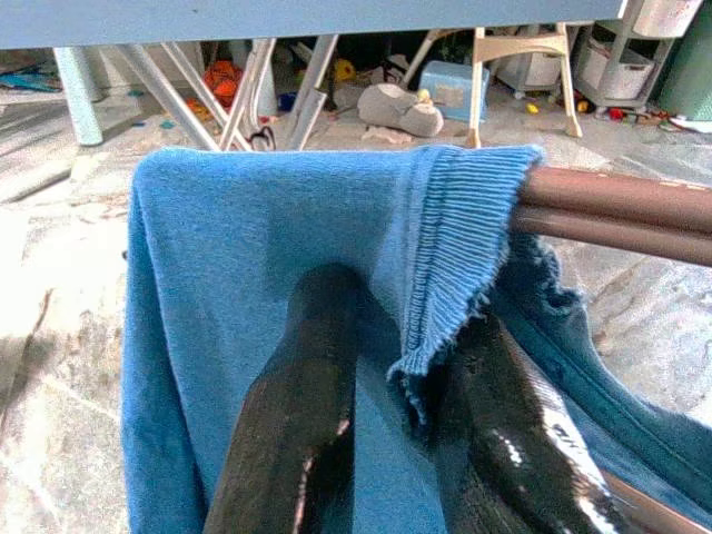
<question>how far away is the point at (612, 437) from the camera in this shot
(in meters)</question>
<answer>Looks like 0.105 metres.</answer>
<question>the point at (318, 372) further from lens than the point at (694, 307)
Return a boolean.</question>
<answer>False</answer>
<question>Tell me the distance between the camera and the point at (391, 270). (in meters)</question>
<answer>The point at (391, 270) sits about 0.083 metres away.</answer>
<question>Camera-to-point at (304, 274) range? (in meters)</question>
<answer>The depth is 0.096 metres.</answer>
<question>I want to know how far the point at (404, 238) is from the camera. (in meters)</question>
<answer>Maybe 0.076 metres.</answer>
